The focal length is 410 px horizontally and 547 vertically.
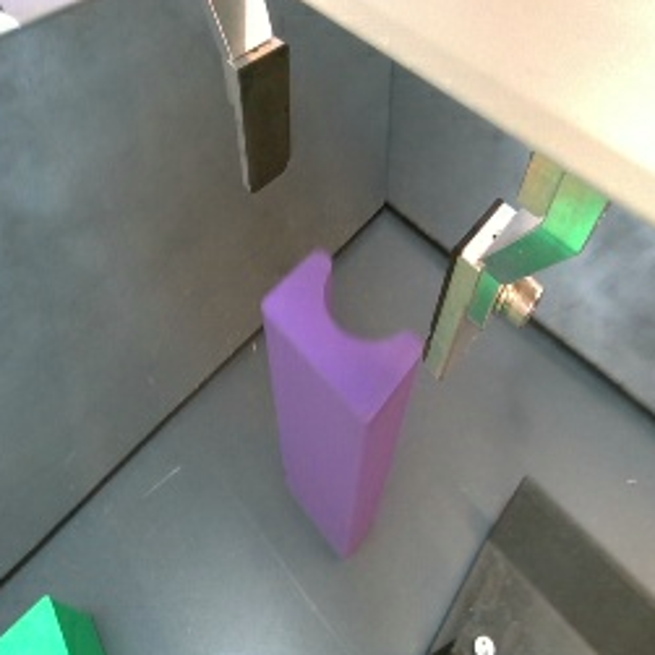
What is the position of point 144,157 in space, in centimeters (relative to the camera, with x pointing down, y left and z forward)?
(-9.1, 13.0, 28.7)

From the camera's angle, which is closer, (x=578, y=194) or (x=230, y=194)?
(x=578, y=194)

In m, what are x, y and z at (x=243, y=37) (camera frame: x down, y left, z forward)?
(-0.076, 0.029, 0.142)

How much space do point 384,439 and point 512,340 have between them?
0.218 metres

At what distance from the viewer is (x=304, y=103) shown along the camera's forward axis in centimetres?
35.7

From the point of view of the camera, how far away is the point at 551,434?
0.312 metres

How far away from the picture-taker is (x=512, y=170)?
1.178 feet

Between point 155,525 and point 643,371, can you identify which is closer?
point 155,525

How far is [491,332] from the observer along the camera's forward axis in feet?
1.164

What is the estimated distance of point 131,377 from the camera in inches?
11.30

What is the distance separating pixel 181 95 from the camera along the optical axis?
30.0 cm

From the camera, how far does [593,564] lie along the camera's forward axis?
0.239 meters

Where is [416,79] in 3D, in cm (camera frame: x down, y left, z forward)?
(-18.2, -8.7, 40.1)

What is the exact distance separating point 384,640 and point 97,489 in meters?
0.208

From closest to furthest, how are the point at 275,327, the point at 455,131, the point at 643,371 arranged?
1. the point at 275,327
2. the point at 643,371
3. the point at 455,131

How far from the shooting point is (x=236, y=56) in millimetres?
142

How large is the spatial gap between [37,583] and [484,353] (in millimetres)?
346

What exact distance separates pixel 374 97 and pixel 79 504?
14.24 inches

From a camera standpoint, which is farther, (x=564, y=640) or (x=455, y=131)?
(x=455, y=131)

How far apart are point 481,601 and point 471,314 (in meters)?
0.192

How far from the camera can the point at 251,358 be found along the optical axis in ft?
1.102

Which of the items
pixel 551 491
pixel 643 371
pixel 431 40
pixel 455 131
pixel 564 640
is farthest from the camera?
pixel 455 131

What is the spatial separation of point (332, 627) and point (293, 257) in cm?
21.6
